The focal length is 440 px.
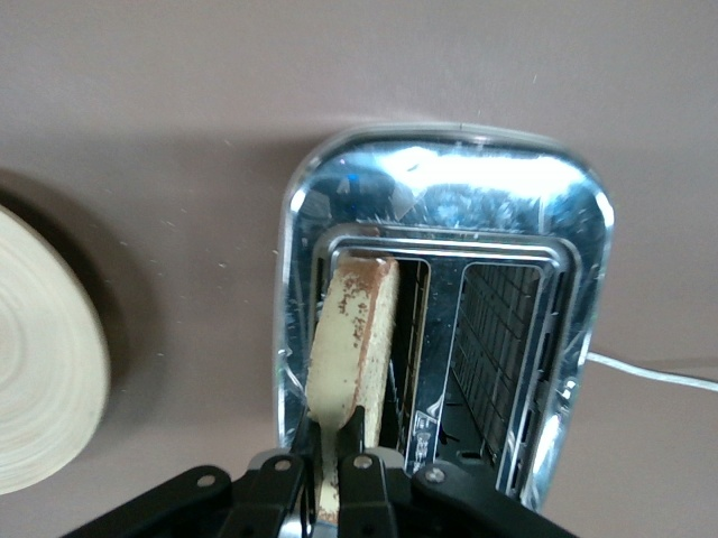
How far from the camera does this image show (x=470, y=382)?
0.994 feet

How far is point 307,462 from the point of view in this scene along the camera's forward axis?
0.125 meters

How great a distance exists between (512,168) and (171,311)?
1.071 feet

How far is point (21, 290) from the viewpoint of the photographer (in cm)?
36.0

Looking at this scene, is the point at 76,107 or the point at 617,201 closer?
the point at 76,107

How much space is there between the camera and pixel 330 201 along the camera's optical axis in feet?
0.607

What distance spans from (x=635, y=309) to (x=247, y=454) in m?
0.407

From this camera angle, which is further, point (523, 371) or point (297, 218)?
point (523, 371)

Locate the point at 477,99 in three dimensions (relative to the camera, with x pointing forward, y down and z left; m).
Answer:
(0.344, -0.137, -0.092)

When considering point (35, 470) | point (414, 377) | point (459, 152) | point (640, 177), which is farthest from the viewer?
point (35, 470)

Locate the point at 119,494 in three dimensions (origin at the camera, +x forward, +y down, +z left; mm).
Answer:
(457, 239, 257)

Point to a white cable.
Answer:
[651, 373]

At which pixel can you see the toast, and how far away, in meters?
(353, 325), 0.156 meters

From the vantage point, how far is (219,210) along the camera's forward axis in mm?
366

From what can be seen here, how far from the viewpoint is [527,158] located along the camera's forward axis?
7.22 inches

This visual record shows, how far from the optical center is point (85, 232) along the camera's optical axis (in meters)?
0.369

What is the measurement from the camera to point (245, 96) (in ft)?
1.113

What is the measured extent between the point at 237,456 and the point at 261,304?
0.174 metres

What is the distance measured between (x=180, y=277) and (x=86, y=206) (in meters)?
0.095
